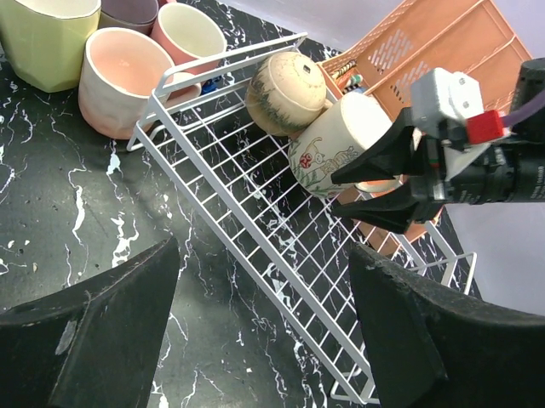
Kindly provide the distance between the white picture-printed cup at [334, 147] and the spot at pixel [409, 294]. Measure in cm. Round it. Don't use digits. Thirty-three centimetres
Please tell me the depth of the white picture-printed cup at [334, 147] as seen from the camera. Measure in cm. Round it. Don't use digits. Forty centimetres
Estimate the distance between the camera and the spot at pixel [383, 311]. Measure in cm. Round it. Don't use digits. Ten centimetres
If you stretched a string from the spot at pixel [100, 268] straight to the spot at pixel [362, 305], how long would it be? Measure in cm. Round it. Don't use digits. Twenty-eight centimetres
